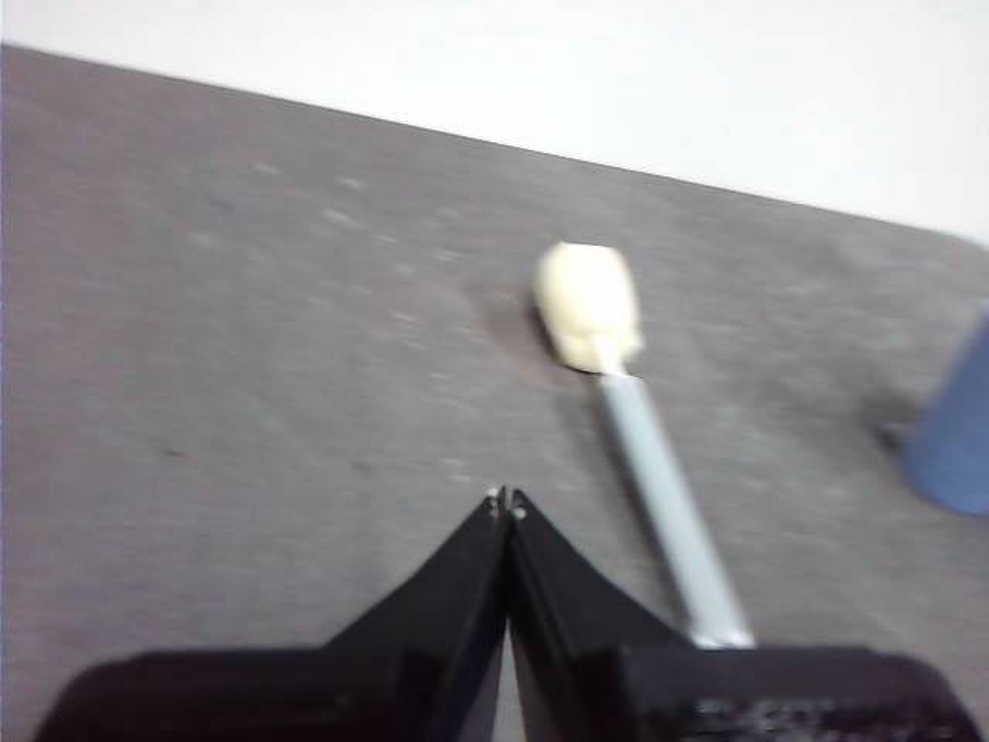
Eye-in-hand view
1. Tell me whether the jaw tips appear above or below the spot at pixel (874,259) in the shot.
Below.
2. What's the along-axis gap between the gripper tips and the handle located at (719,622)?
10.4 centimetres.
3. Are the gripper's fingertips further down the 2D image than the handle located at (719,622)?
No.
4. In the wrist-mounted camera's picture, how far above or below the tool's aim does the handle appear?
Down 11.3 centimetres.
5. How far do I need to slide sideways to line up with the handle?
Right 8.2 centimetres.
